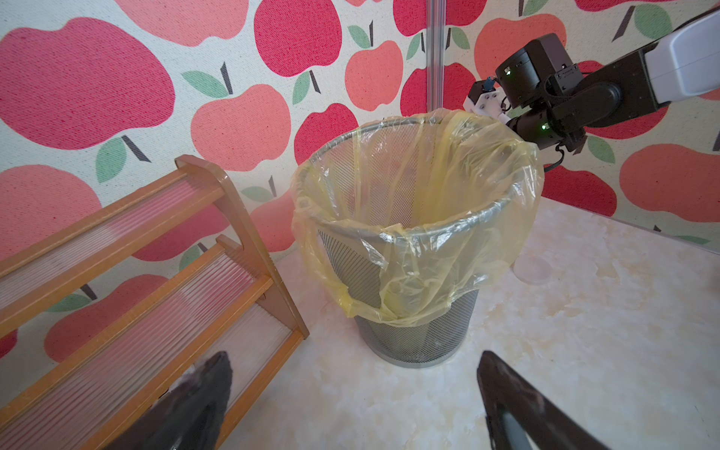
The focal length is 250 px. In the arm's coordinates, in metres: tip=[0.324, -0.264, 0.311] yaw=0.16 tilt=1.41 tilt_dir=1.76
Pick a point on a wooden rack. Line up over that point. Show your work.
Wooden rack: at (103, 386)
Where the gripper would land: below the picture
Error right in the picture ≈ -0.302 m
Error up in the picture ≈ 0.072 m
Picture right, in the arm's axes = (cos(yaw), sin(yaw)) = (cos(0.16), sin(0.16)) = (0.987, 0.159)
Picture up, in the arm's axes = (-sin(yaw), cos(yaw)) = (-0.159, 0.987)
Move = error right × picture right + error up × picture up = -0.302 × (0.987, 0.159) + 0.072 × (-0.159, 0.987) = (-0.310, 0.023) m
New position = tip + move = (0.324, -0.264) + (-0.310, 0.023) = (0.014, -0.241) m
Length of the move = √((-0.310)² + 0.023²) = 0.311 m
Lined up before the move (within 0.02 m)? 0.311 ≥ 0.02, so no
